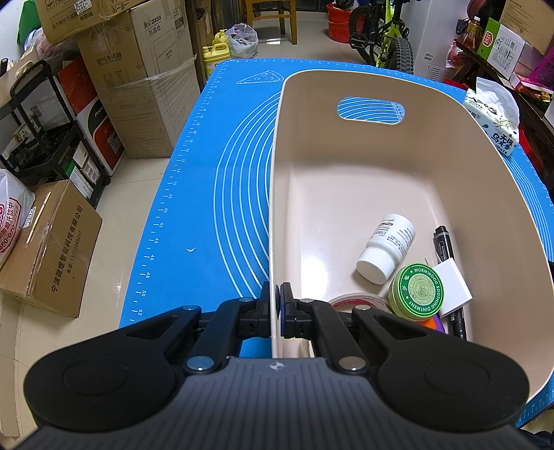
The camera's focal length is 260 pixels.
From this vantage point, how far off is the wooden chair at (273, 17)? Answer in cm.
=> 150.2
in the picture how much farther away the beige plastic bin at (346, 145) is than the white block at (452, 285)
Answer in cm.
=> 9.9
The white block at (452, 285) from the green ointment tin at (417, 285), distance? Answer in cm.
=> 4.4
What's the distance from my viewpoint to the green ointment tin at (417, 285)? Answer in cm.
=> 18.6
What's the camera depth reading for the white bottle at (386, 248)? Answer in cm.
=> 21.2
